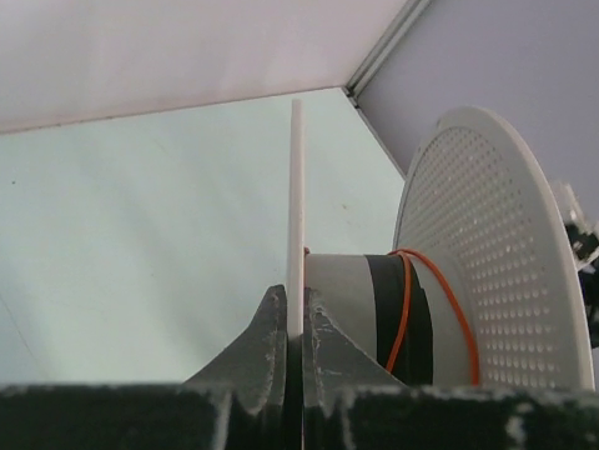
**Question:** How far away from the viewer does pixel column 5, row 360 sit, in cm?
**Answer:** 48 cm

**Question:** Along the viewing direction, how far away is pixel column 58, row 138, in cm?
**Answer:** 63 cm

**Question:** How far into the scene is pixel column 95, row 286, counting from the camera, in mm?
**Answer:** 556 mm

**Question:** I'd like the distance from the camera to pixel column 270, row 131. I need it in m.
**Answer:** 0.83 m

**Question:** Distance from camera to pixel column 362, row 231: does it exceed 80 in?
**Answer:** no

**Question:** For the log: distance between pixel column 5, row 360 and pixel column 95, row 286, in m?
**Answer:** 0.12 m

